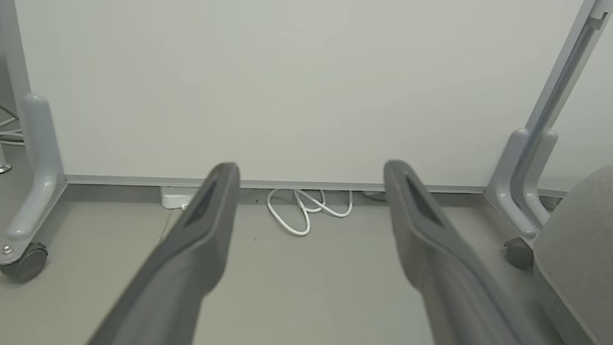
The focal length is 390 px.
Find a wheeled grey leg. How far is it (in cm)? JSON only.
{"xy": [15, 245], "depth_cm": 59.3}
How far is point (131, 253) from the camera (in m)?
0.694
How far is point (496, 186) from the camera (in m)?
0.918
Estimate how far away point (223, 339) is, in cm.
58.7
